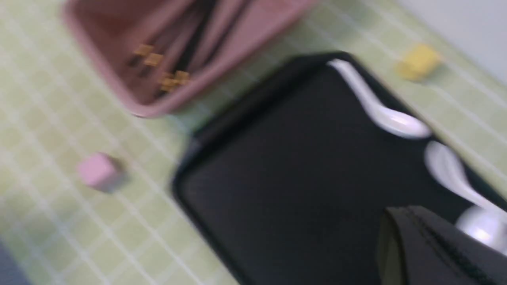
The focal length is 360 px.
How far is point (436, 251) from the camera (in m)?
0.089
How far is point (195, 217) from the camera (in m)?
0.474
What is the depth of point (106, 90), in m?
0.556
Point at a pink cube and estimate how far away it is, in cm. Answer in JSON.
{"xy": [97, 169], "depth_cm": 47.6}
